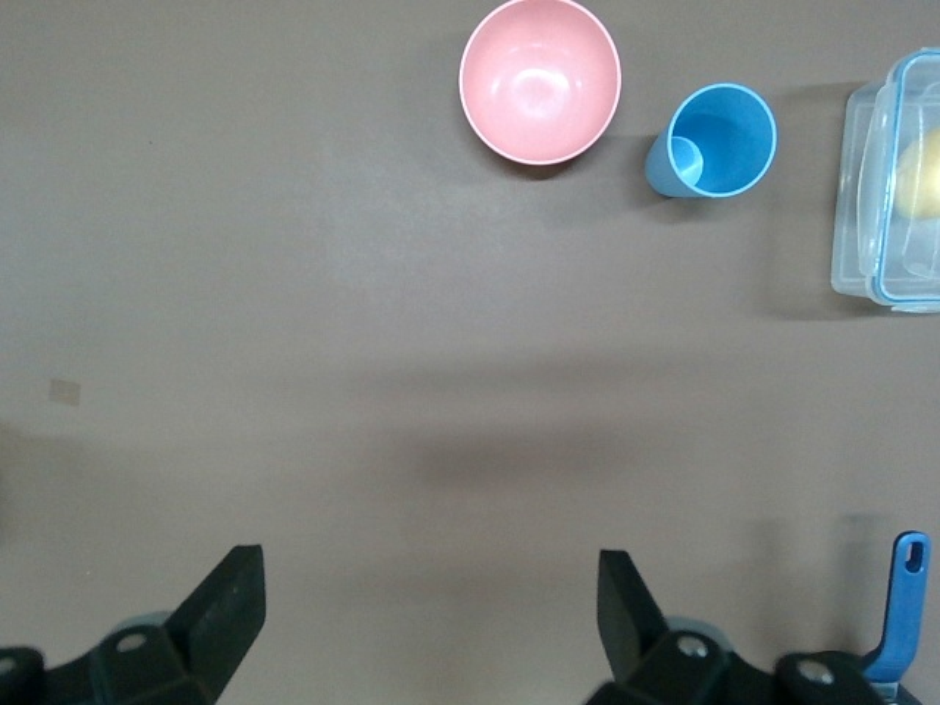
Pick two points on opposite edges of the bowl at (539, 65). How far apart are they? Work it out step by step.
Physical size ≈ 13.6 cm
Edge pixels: (458, 82), (620, 82)
Apparent size = 620 − 458 = 162 px
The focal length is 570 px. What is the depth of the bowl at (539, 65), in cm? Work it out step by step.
Depth = focal length × physical size ÷ apparent size = 570 × 13.6 ÷ 162 = 47.9 cm
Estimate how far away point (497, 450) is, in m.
0.571
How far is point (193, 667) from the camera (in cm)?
11.3
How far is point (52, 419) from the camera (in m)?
0.566
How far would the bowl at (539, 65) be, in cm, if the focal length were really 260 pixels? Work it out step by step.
Depth = focal length × physical size ÷ apparent size = 260 × 13.6 ÷ 162 = 21.8 cm
